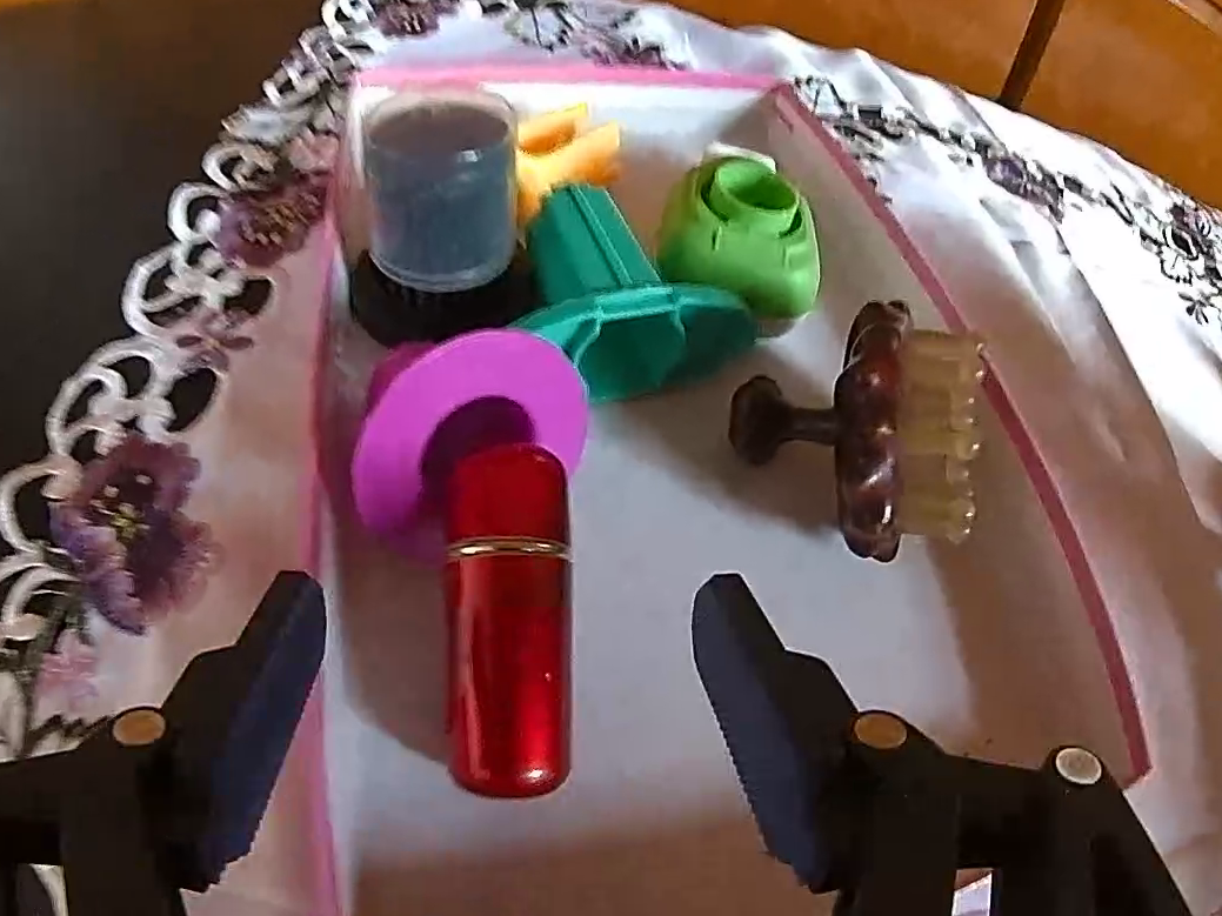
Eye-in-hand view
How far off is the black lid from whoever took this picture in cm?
About 20.6 centimeters
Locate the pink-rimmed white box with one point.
(x=689, y=513)
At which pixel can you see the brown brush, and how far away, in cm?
(x=887, y=429), 14.7 centimeters
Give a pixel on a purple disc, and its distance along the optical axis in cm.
(x=469, y=429), 15.7 centimeters
